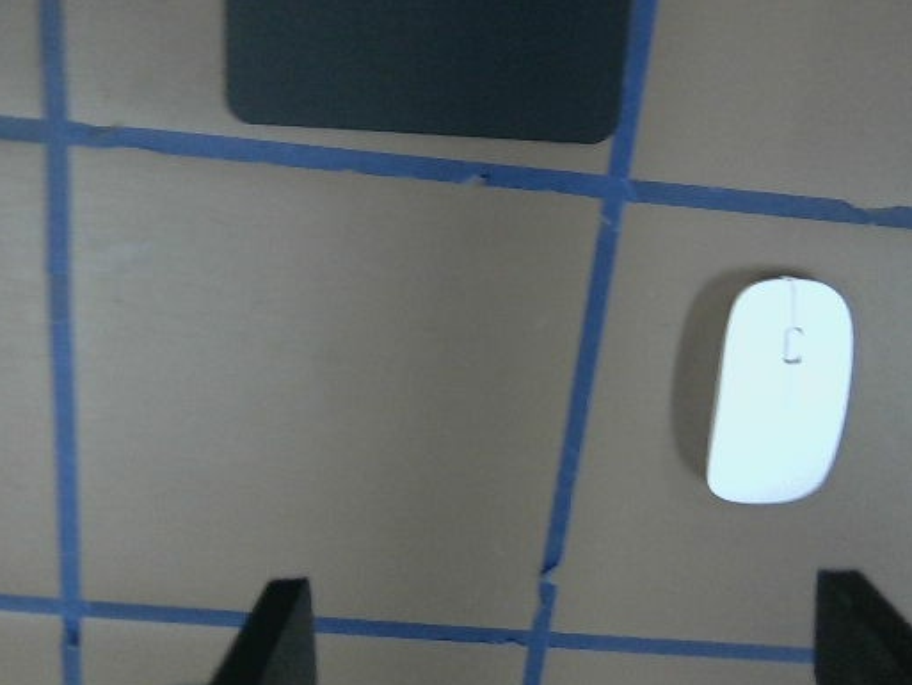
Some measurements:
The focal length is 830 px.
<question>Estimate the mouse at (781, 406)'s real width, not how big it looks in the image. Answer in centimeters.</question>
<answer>5.9 centimeters.</answer>
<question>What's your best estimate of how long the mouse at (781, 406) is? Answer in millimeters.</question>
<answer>109 millimeters.</answer>
